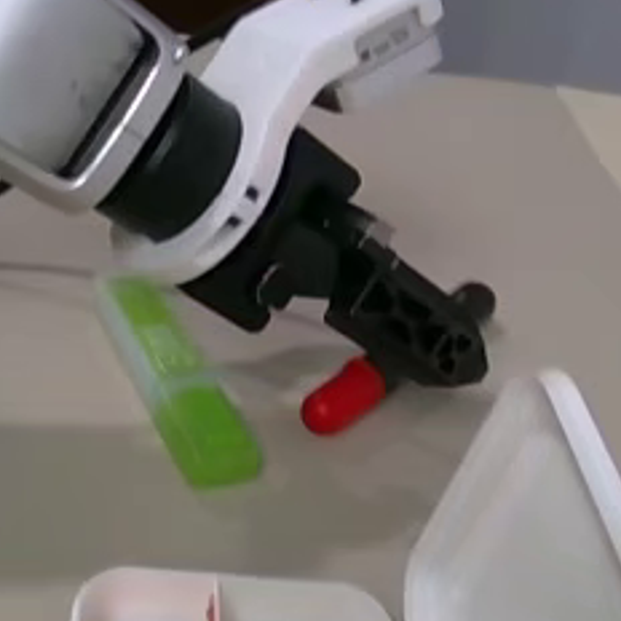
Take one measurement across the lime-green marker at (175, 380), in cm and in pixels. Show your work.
True size: about 2.8 cm
Edge pixels: (143, 400), (205, 363)
Size in pixels = sqrt((205 - 143)^2 + (400 - 363)^2) = 72 px
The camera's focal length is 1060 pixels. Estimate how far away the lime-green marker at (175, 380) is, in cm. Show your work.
Distance from the camera = focal length * true size / size in pixels = 1060 * 2.8 / 72 = 41.2 cm
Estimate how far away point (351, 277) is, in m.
0.341
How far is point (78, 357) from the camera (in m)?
0.402
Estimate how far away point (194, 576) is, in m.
0.315
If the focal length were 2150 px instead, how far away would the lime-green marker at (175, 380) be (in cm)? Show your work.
Distance from the camera = focal length * true size / size in pixels = 2150 * 2.8 / 72 = 83.6 cm
